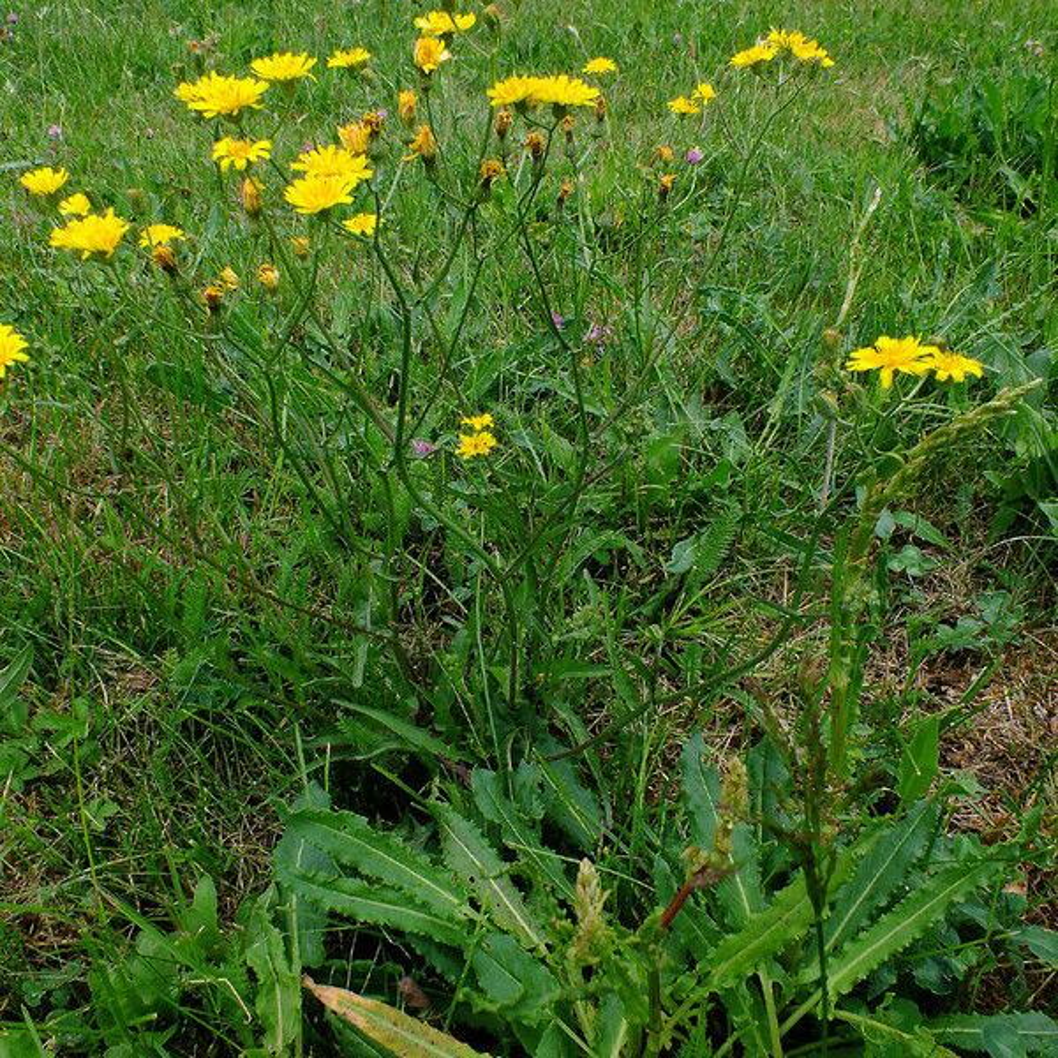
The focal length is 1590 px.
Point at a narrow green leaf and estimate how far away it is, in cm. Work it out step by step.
Pixel: (378, 857)
Edge pixels: (291, 813), (464, 903)
Span in pixels = √((464 - 291)² + (903 - 813)²) = 195 px
True span ≈ 7.0 cm
Depth = focal length · true span / span in pixels = 1590 · 7.0 / 195 = 57.1 cm
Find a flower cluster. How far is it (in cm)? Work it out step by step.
Pixel: (912, 360)
Edge pixels: (849, 357), (983, 367)
Span in pixels = √((983 - 849)² + (367 - 357)²) = 134 px
True span ≈ 4.9 cm
Depth = focal length · true span / span in pixels = 1590 · 4.9 / 134 = 58.1 cm
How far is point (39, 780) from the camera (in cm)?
64.0
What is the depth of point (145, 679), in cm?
68.1
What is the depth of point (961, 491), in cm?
75.7
